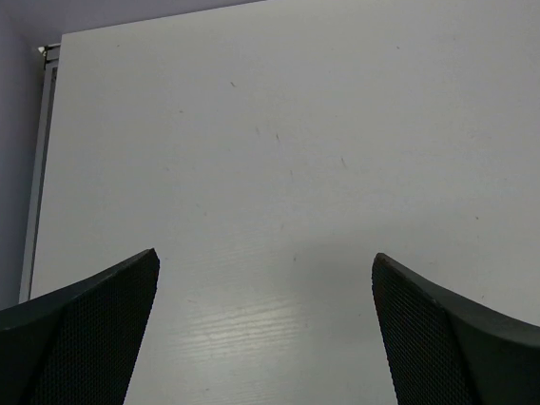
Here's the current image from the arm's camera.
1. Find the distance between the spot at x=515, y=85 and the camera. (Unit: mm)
About 479 millimeters.
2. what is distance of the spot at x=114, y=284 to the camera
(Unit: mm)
About 112 millimeters.
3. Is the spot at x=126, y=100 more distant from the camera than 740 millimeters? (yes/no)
No.
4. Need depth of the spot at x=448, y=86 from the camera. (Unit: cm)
About 48.6 centimeters.
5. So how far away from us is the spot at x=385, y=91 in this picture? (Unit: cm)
About 48.9 centimeters.
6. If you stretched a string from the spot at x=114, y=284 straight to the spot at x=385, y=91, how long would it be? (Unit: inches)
About 18.1 inches.
